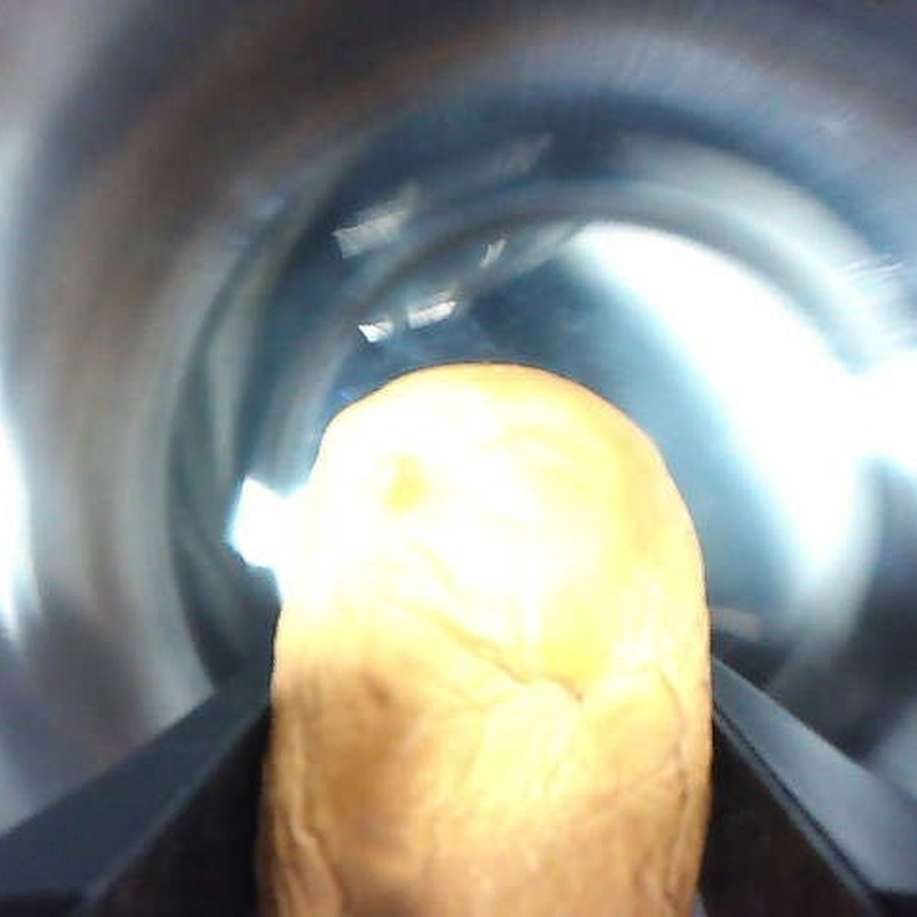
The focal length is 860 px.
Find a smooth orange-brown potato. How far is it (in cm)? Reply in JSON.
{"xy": [491, 736], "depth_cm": 8.0}
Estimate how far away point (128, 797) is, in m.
0.08
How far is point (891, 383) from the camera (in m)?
0.17
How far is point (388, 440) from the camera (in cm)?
9.2
